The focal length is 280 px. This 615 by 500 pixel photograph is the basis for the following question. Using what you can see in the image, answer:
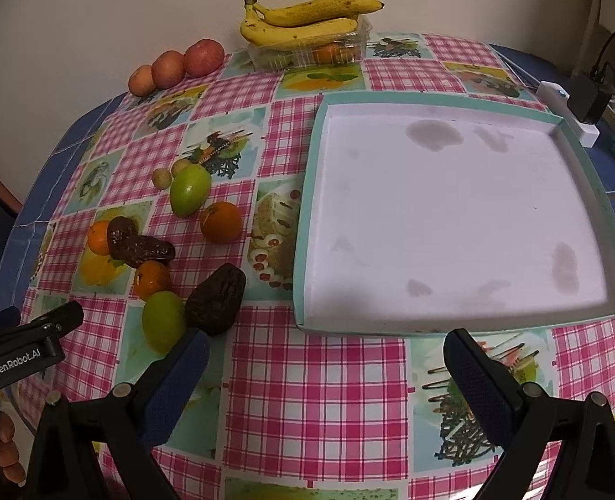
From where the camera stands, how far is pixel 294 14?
305 mm

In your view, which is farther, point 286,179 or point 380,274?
point 286,179

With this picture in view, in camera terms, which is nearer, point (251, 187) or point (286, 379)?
point (286, 379)

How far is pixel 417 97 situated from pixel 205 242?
0.253m

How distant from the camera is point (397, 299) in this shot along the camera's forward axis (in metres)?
0.185

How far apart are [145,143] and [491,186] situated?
446 millimetres

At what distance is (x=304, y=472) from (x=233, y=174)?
10.56 inches

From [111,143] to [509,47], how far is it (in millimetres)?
793

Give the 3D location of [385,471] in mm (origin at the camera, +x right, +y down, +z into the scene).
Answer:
(47, 140, 130)

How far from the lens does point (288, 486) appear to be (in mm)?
135

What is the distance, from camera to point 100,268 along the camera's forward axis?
0.257 metres

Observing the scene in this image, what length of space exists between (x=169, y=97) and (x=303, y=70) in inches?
9.70

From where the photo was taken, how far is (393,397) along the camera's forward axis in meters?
0.156

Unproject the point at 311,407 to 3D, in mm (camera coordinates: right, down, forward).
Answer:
(1, 103, 163)

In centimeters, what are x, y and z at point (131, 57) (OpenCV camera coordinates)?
(-41.9, -44.3, 43.8)

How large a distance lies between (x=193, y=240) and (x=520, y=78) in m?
0.527

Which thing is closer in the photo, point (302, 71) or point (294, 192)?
point (294, 192)

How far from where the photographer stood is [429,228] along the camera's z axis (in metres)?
0.203

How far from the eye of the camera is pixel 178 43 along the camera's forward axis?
428 millimetres

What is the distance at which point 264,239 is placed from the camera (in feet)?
0.759

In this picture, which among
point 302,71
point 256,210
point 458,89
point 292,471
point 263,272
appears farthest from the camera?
point 302,71

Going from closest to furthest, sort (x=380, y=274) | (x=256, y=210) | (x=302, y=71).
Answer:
(x=380, y=274)
(x=256, y=210)
(x=302, y=71)

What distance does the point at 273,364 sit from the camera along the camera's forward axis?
0.599ft
